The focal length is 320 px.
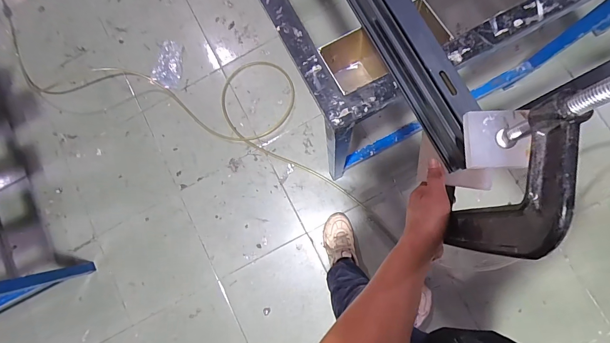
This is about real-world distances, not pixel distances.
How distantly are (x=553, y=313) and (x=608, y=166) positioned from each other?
22.51 inches

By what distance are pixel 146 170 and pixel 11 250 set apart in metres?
0.685

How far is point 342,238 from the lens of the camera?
3.854 ft

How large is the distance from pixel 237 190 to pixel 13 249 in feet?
3.272

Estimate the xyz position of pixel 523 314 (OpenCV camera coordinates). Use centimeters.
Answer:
(78.3, 51.3, 115.3)

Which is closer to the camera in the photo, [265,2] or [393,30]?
[393,30]

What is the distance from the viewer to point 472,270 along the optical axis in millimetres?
1188

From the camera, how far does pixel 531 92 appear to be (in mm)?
1212

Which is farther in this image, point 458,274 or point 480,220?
point 458,274

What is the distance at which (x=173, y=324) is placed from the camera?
4.097ft

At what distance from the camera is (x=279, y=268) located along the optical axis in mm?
1255

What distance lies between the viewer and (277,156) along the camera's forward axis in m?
1.308

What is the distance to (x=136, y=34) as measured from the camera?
1.427 meters

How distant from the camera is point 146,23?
1.426 m

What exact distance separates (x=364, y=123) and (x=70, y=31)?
4.519ft

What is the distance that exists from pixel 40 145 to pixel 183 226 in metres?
0.745

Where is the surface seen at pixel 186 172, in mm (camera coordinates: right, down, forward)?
(-496, 6, 1343)

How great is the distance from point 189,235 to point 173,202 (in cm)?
14.6

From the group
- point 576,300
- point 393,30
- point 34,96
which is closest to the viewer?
point 393,30

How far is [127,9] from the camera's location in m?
1.459

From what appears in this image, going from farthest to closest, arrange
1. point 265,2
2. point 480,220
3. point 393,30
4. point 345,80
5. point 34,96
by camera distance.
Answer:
point 34,96, point 345,80, point 265,2, point 393,30, point 480,220

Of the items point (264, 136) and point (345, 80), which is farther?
point (264, 136)

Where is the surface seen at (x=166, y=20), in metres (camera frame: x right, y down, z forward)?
(-0.609, -0.662, 1.412)
